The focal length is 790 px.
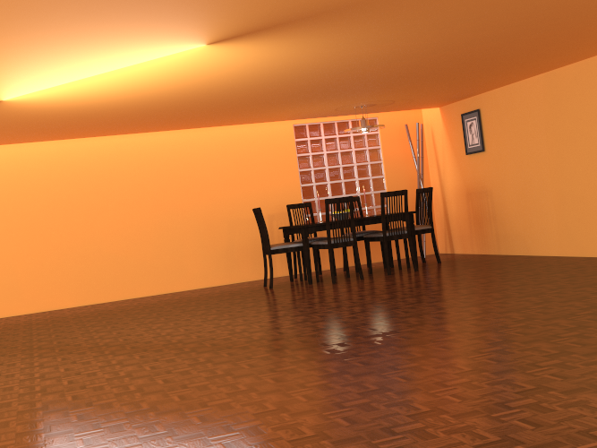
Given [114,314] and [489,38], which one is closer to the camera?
[489,38]

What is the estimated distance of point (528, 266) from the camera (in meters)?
6.96

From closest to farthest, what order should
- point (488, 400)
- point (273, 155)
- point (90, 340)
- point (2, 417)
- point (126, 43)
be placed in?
point (488, 400), point (2, 417), point (126, 43), point (90, 340), point (273, 155)

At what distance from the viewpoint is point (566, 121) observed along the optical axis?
7.20 m

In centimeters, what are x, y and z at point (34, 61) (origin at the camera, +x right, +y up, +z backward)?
(-145, 89, -432)

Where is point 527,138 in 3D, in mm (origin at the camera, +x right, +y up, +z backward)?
(2226, 832, -7770)

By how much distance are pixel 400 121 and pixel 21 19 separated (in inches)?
259

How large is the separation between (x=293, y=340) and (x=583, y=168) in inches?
150

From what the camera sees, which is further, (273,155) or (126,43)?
(273,155)

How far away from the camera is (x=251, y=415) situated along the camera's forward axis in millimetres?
2926

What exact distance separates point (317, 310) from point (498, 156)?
3482 mm

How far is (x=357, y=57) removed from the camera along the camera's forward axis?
5.44 meters

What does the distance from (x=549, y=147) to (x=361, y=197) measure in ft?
8.33

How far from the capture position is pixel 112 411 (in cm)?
325

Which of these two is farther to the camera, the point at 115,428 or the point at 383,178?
the point at 383,178

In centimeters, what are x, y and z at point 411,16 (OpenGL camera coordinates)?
(62, 115, -440)

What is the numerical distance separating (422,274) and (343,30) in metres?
3.34

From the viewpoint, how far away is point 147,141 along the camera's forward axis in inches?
338

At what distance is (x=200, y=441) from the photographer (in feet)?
8.72

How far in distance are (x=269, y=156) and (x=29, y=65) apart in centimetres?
478

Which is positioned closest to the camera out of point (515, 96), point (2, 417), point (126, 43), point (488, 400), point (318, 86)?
point (488, 400)

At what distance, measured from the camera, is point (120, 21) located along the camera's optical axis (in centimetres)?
371

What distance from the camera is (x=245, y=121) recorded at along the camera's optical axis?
8265mm
